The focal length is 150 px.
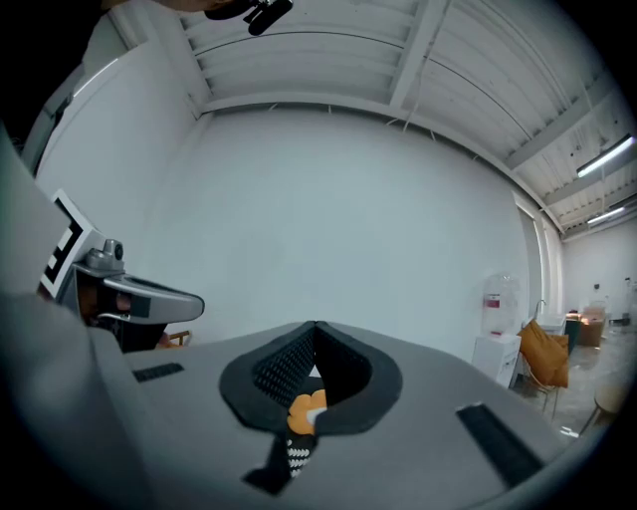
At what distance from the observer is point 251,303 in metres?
0.725

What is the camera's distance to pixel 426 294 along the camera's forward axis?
2.579 feet

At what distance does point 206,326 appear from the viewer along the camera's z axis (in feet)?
2.214

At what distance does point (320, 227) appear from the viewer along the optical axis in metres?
0.825

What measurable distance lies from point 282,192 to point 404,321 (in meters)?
1.040

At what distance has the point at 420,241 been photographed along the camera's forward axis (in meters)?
0.844

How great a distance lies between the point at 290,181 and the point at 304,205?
0.613 feet

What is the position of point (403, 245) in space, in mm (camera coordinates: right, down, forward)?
(503, -35, 834)

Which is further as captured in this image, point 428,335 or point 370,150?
point 370,150

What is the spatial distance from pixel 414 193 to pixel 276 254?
0.986 metres

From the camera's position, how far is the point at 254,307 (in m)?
0.722

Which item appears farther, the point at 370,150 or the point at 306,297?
the point at 370,150

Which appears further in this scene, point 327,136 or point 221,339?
point 327,136

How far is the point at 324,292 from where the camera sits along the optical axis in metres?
0.768

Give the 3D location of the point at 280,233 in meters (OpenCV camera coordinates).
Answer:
(-0.217, -0.097, 0.803)

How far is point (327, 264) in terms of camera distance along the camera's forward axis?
79.4 centimetres

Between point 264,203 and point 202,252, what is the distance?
46.7 centimetres
